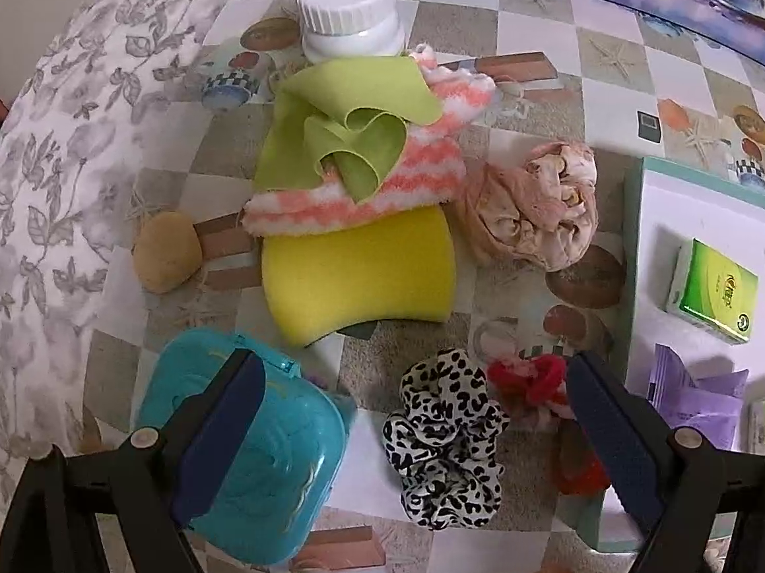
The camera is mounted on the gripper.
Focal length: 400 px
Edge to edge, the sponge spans 4.7 centimetres.
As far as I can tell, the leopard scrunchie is 17.5 centimetres from the camera.
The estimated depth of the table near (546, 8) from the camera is 29.5 centimetres.
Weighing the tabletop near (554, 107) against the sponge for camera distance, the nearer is the sponge.
